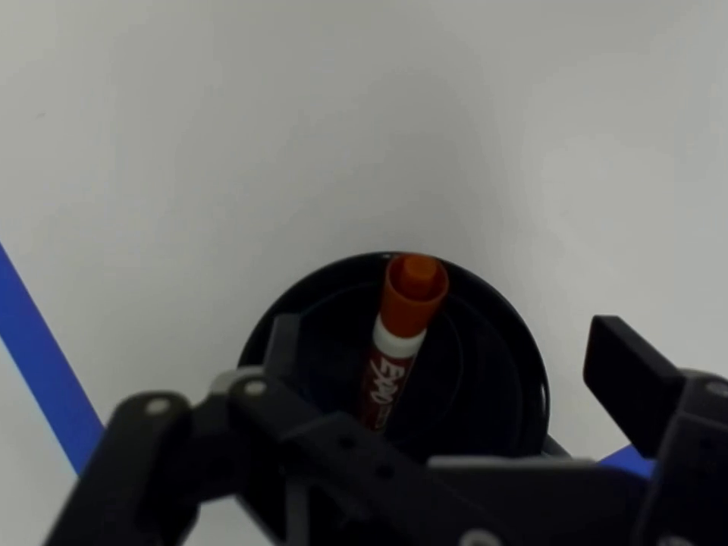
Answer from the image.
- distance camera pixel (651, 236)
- Pixel (651, 236) sits about 0.265 m away.
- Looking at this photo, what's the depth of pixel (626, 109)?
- The depth is 0.263 m.
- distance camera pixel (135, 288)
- About 0.264 m from the camera.
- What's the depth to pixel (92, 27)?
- Roughly 0.260 m from the viewpoint.
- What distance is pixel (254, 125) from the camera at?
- About 0.262 m from the camera.
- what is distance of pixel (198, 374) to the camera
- Depth: 0.266 m.
